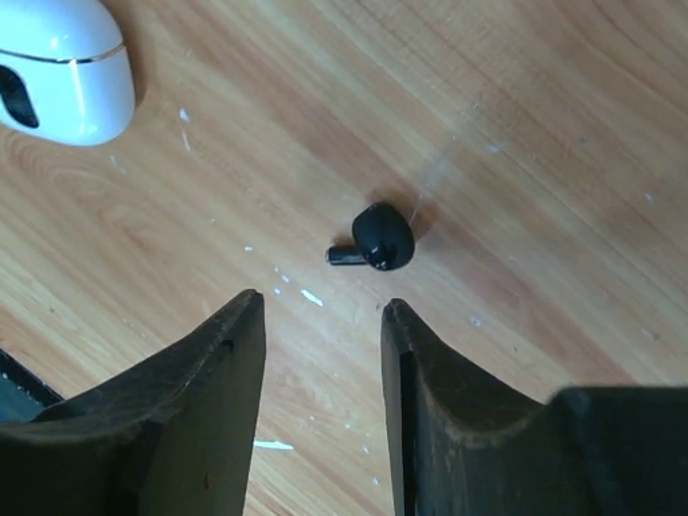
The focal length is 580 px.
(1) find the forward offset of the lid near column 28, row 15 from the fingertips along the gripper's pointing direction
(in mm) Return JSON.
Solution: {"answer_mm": 50}
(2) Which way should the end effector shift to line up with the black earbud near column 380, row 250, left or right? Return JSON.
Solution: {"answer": "right"}
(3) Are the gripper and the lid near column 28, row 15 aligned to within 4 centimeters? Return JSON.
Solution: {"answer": false}
